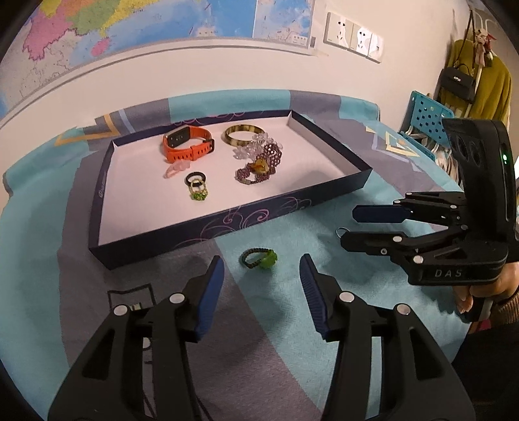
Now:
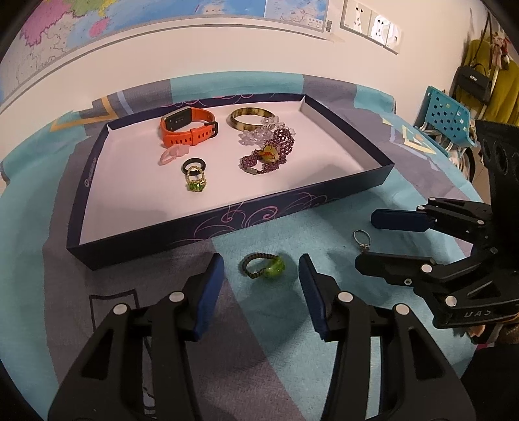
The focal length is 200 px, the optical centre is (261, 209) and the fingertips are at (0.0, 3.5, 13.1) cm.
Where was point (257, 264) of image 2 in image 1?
[254, 258]
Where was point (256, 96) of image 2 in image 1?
[247, 113]
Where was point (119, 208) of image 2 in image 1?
[131, 215]
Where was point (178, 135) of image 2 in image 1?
[180, 152]
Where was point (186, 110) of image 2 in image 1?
[185, 128]
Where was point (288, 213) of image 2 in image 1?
[279, 215]
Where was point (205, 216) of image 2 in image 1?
[209, 218]
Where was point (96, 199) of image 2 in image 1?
[109, 208]
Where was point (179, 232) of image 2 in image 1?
[186, 233]
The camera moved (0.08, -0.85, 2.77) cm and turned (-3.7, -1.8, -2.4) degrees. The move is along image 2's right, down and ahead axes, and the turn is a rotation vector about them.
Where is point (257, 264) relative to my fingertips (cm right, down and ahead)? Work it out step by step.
In image 1: (254, 258)
Lens distortion: small
Corrected for the turn = (254, 258) rotated by (3.7, 1.8, 2.4) degrees = (259, 244)
Shift in y = 244 - 264 = -20 px
Pixels from centre = 244 - 209 = 35 px
Depth = (focal length · move down - pixels from centre · move ahead) / shift = (200 · (-0.85) - 35 · 2.77) / (-20) = (-170 - 96.95) / (-20) = -266.95 / (-20) = 13.3 cm
Right of the camera = (x - centre x) · depth / focal length = (257 - 261) · 13.3 / 200 = -0.3 cm
Down from the camera = (y - centre y) · depth / focal length = (264 - 209) · 13.3 / 200 = 3.7 cm
Offset = (right, down, depth) - fingertips = (-0.3, 3.7, 13.3) - (0.0, 3.5, 13.1) = (-0.3, 0.2, 0.2) cm
Would the fingertips close on that exact spot? yes
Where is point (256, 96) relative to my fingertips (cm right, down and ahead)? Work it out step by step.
In image 1: (247, 113)
Lens distortion: too large to triangulate
Estimated depth ≈ 24.9 cm
Right of the camera ≈ -0.7 cm
Down from the camera ≈ -16.0 cm
Offset = (right, down, depth) - fingertips = (-0.7, -16.0, 24.9) - (0.0, 3.5, 13.1) = (-0.7, -19.5, 11.8) cm
Would the fingertips close on that exact spot? no
